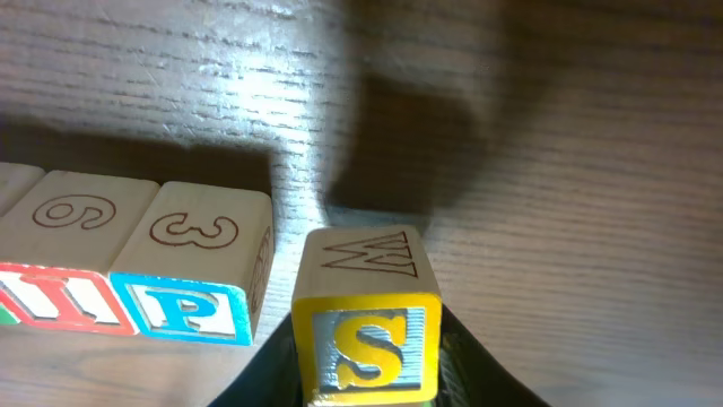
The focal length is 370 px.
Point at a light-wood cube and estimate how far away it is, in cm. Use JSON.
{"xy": [367, 299], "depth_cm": 7.6}
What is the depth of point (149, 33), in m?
0.072
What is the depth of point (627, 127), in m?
0.083
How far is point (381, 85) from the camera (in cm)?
7.9
